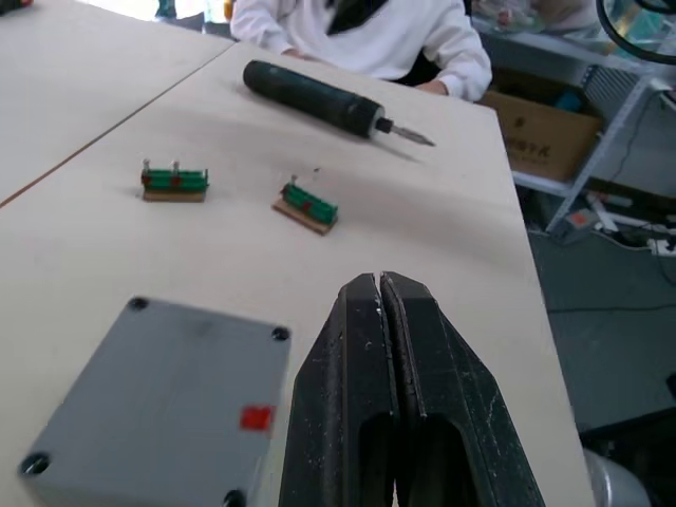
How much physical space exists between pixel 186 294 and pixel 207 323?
84 mm

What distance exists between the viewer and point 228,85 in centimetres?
48.8

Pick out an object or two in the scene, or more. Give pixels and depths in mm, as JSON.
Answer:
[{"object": "lid", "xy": [164, 386], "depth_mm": 151}]

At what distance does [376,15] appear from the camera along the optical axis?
0.927 meters

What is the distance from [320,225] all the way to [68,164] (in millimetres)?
202

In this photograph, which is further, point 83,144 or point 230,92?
point 230,92

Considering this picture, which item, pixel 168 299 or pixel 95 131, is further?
pixel 95 131

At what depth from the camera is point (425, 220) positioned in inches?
14.24

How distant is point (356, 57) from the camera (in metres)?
0.954

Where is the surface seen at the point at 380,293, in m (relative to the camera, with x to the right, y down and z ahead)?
(0.009, 0.008, 0.086)

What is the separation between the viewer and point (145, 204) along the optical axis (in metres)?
0.303

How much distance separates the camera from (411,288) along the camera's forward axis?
0.269 ft

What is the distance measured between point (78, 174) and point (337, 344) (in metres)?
0.321

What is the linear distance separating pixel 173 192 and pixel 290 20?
2.557 feet

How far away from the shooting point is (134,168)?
1.087 feet

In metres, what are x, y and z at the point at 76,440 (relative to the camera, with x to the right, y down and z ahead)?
(-0.084, 0.061, 0.132)

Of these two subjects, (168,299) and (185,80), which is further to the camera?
(185,80)

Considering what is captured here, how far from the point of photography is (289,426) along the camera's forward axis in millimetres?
60
